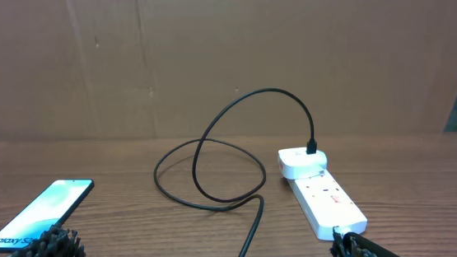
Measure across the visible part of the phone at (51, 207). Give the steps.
Real span ≈ 15.9 cm
Endpoints: (3, 252), (83, 179)
Span in the image = √((83 − 3)² + (252 − 179)²) = 108 px
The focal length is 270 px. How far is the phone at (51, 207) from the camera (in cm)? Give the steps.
Depth = focal length × real span / span in the image = 270 × 15.9 / 108 = 39.8 cm
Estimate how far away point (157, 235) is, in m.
0.351
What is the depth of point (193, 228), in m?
0.359
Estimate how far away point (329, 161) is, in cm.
49.7
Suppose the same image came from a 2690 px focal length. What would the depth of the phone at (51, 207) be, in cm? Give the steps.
Depth = focal length × real span / span in the image = 2690 × 15.9 / 108 = 396.0 cm
